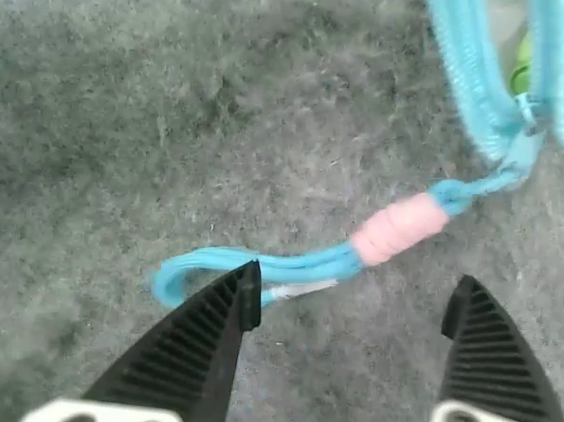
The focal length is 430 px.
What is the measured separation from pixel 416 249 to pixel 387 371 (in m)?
0.062

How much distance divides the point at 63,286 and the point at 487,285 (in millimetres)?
205

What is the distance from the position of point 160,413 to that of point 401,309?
0.527 ft

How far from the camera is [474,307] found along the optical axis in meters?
0.107

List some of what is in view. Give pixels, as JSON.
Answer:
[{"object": "pink bead", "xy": [396, 228]}, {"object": "pull cord", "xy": [272, 264]}, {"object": "slider", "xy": [529, 110]}]

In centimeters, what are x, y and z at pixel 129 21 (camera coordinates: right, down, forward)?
(-6.9, -8.6, 19.6)

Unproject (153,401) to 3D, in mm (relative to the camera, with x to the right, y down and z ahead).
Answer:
(-25, 36, 83)

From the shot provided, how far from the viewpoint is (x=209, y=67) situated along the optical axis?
0.201 m

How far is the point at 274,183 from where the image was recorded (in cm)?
20.4

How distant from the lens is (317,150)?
0.209 metres

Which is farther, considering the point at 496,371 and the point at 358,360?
the point at 358,360

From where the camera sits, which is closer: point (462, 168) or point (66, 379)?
point (66, 379)

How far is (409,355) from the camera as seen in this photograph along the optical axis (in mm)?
213

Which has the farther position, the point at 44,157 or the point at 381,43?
the point at 381,43

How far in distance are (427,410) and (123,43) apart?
8.99 inches

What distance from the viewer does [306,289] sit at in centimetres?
20.4

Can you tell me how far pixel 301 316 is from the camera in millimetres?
204

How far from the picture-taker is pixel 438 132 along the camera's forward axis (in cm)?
22.1
